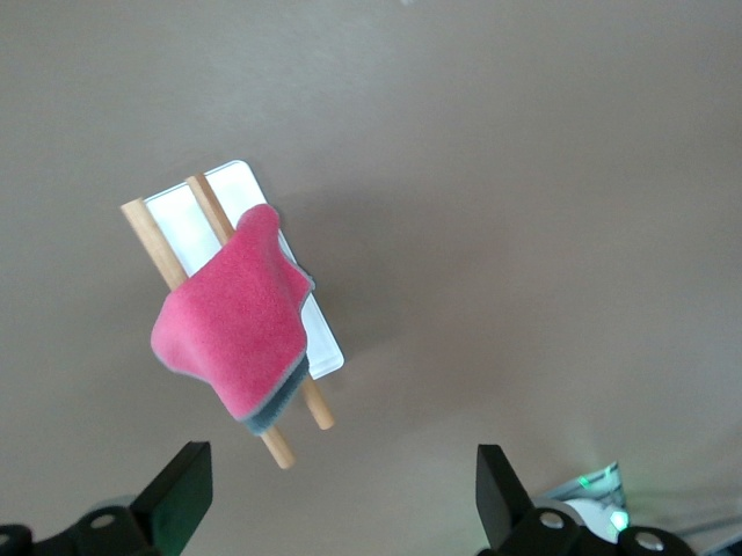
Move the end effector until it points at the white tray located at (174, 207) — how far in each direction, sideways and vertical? left 17.8 cm and up 11.0 cm
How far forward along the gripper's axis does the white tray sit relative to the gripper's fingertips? approx. 26.5 cm
